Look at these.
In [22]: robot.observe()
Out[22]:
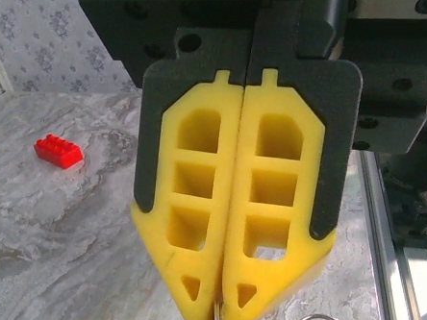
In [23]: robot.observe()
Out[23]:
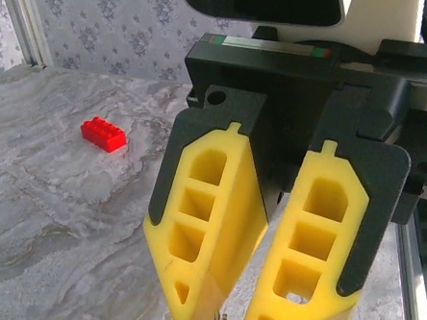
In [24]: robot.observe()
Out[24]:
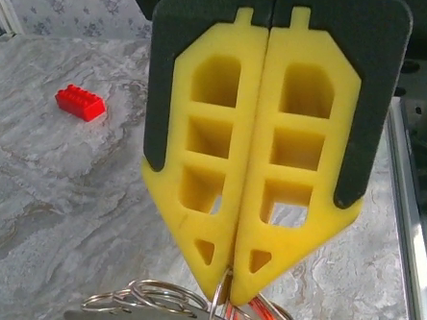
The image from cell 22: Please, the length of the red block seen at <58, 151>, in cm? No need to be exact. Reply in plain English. Taking its longest dimension, the red block seen at <58, 151> measures about 7 cm.
